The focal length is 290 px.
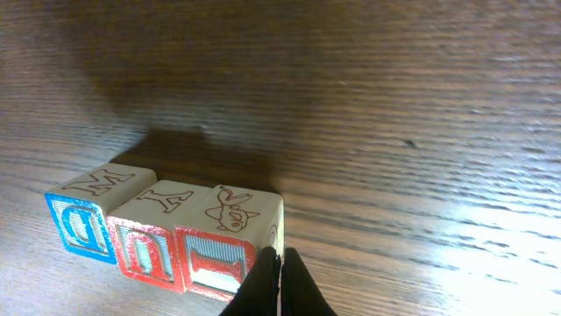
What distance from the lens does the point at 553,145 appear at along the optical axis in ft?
0.26

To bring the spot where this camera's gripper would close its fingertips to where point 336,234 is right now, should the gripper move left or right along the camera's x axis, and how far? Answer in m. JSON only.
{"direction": "right", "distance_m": 0.023}

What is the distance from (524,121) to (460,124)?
1.6 centimetres

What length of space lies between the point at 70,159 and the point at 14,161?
1.85 inches

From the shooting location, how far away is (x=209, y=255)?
0.10 metres

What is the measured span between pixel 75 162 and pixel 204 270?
0.10 meters

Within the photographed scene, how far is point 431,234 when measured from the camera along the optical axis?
10.0cm

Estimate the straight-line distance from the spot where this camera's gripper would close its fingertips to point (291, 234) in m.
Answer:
0.03

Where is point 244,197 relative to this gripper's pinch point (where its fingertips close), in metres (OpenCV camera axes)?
(-0.013, -0.019, 0.017)

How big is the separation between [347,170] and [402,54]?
0.135 feet

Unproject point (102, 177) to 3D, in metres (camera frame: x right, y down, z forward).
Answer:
(-0.075, 0.009, 0.121)

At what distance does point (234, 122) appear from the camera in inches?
4.26

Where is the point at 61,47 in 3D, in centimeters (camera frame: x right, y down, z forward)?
(-9.3, -4.7, 12.1)

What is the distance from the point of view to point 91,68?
0.393ft

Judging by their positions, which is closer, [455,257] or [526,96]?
[526,96]

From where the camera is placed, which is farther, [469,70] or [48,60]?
[48,60]

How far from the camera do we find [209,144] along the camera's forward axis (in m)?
0.12

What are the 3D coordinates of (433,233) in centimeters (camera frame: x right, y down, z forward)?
(5.5, 2.7, 10.0)

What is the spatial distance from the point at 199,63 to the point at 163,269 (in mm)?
77

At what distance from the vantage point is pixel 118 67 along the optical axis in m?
0.12

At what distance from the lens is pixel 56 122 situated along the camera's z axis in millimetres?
139

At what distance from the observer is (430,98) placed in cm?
8.5

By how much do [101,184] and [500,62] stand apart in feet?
0.47

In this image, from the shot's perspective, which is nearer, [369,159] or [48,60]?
[369,159]

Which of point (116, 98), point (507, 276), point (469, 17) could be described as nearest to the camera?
point (469, 17)

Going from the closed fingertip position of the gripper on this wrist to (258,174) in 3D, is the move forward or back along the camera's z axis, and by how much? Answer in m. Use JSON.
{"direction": "forward", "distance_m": 0.018}

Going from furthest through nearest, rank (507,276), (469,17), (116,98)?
(116,98) > (507,276) > (469,17)
